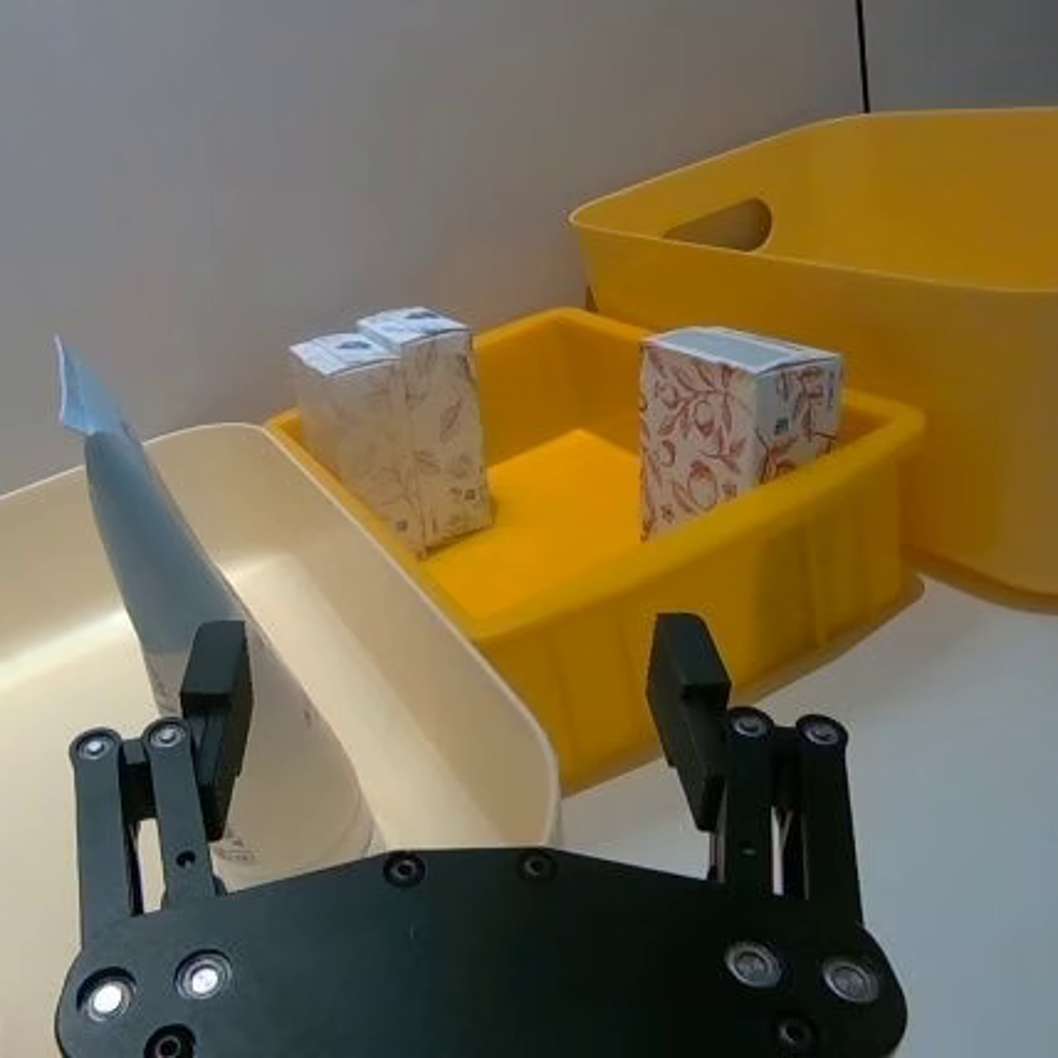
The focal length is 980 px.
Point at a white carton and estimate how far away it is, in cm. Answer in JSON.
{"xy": [742, 409], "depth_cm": 30.6}
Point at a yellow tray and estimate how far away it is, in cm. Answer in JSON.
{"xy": [554, 589], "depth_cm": 28.0}
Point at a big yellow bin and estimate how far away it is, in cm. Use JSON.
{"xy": [1004, 265], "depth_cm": 49.5}
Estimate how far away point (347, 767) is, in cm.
28.3
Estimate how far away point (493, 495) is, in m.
0.49
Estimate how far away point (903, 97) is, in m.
0.58
